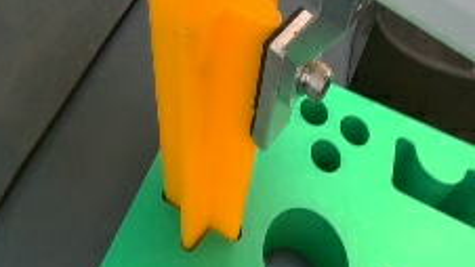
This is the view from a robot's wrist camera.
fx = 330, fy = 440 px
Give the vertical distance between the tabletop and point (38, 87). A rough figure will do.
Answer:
26 mm
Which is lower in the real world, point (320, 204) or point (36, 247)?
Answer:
point (36, 247)
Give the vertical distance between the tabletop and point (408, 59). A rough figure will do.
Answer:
52 mm
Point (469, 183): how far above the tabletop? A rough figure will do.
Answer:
35 mm
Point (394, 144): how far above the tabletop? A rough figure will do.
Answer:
46 mm
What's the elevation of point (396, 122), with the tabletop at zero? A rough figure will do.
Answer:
46 mm
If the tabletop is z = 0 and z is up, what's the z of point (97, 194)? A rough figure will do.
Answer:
0 mm
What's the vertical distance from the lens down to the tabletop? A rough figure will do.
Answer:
243 mm
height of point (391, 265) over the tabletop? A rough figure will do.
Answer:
46 mm
